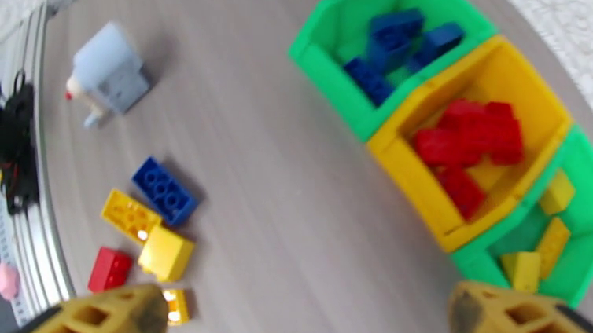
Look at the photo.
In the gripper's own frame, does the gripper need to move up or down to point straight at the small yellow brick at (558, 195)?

Down.

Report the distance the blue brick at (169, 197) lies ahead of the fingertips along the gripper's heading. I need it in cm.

About 16.4cm.

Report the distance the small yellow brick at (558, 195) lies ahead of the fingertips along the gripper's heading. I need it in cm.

About 15.0cm.

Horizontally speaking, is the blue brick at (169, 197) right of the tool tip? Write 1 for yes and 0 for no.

0

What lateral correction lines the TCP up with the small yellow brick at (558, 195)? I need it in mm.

Right: 250mm.

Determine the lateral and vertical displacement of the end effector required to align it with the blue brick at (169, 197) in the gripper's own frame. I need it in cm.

Left: 13.1cm, down: 8.2cm.

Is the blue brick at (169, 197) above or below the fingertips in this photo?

Above.

